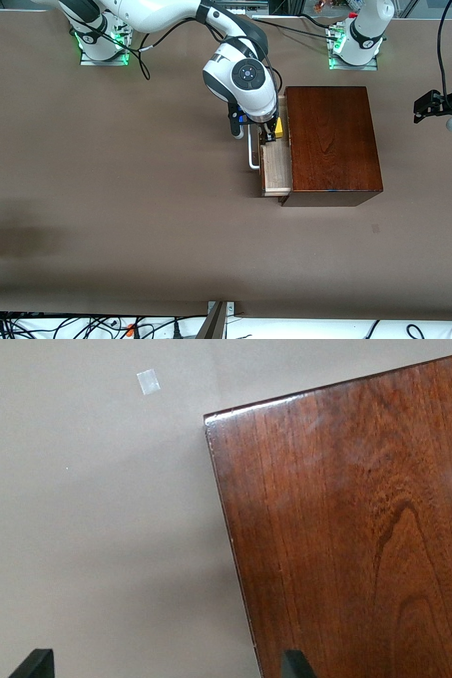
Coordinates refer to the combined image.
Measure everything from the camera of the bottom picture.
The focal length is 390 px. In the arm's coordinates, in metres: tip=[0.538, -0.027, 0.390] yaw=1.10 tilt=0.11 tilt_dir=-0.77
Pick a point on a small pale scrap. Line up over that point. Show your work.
Small pale scrap: at (150, 382)
Spot straight below the gripper: (194, 502)
Gap right in the image ≈ -0.058 m
Gap up in the image ≈ 0.167 m
Image right, in the arm's axes = (cos(yaw), sin(yaw)) = (cos(1.10), sin(1.10)) = (0.454, 0.891)
Image up, in the arm's axes = (-sin(yaw), cos(yaw)) = (-0.891, 0.454)
Move = gap right * image right + gap up * image up = -0.058 * (0.454, 0.891) + 0.167 * (-0.891, 0.454) = (-0.175, 0.024) m
Goal = tip + move = (0.538, -0.027) + (-0.175, 0.024) = (0.363, -0.003) m
Distance to move = sqrt((-0.175)^2 + 0.024^2) = 0.177 m
Already lined up (within 0.02 m)? 0.177 >= 0.02, so no
